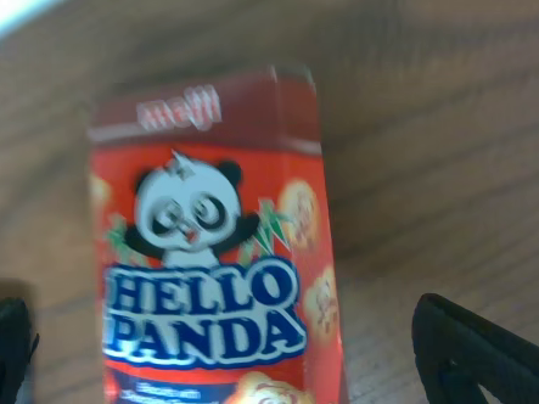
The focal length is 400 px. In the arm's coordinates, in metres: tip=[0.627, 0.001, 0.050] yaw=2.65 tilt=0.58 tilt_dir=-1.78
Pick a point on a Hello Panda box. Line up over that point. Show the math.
Hello Panda box: at (220, 323)
Where the gripper would land: (223, 317)
Gap right in the image ≈ 0.000 m
Gap up in the image ≈ -0.001 m
Image right, in the arm's axes = (cos(yaw), sin(yaw)) = (cos(2.65), sin(2.65)) = (-0.882, 0.472)
Image up, in the arm's axes = (-sin(yaw), cos(yaw)) = (-0.472, -0.882)
Move = gap right × image right + gap up × image up = 0.000 × (-0.882, 0.472) + (-0.001) × (-0.472, -0.882) = (0.000, 0.001) m
Goal = tip + move = (0.627, 0.001) + (0.000, 0.001) = (0.627, 0.002) m
Distance to move = √(0.000² + 0.001²) = 0.001 m
Lined up already (within 0.02 m)? 0.001 < 0.02, so yes
